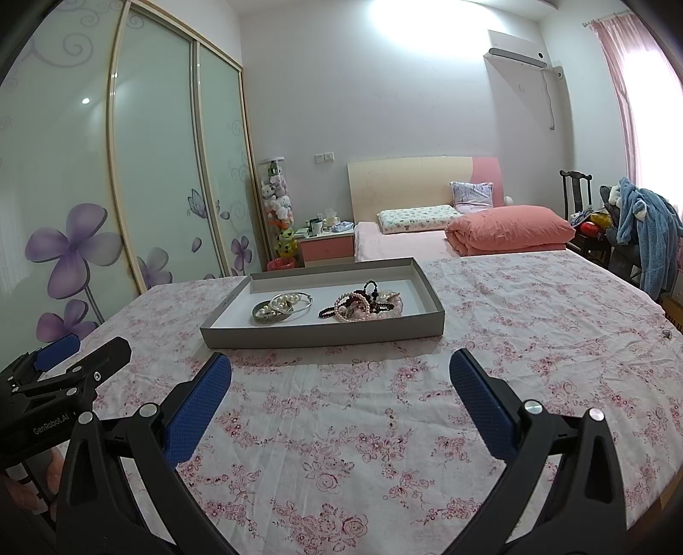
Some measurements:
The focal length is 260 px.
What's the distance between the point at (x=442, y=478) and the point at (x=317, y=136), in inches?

about 97.5 inches

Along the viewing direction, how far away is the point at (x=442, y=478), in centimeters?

about 13.9 centimeters

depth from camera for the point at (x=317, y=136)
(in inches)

about 84.5 inches

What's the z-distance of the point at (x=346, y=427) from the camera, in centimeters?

about 20.3 centimeters

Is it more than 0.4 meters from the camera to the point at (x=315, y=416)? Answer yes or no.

no

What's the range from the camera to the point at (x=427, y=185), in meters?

about 2.181 meters

